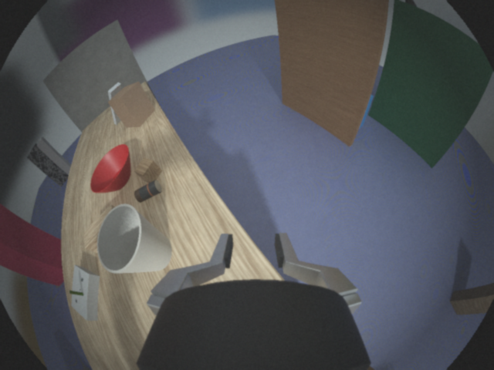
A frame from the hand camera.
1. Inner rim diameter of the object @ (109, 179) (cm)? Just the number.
13.1
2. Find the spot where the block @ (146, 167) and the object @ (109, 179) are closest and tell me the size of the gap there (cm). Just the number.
2.6
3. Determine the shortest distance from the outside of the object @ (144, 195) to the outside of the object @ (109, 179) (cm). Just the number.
5.1
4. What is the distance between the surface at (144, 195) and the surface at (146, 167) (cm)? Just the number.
5.4
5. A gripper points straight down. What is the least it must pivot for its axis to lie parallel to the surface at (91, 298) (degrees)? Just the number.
0
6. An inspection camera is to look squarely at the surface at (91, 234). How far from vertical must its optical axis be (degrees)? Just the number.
1
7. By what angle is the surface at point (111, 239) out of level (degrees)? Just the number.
81
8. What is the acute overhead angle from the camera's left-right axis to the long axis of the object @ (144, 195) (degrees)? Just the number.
22
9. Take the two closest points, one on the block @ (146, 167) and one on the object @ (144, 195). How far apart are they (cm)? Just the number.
0.9
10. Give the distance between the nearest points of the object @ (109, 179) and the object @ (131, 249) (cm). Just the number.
11.8
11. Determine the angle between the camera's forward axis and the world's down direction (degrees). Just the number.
32
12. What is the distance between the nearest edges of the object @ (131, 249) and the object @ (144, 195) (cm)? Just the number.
6.7
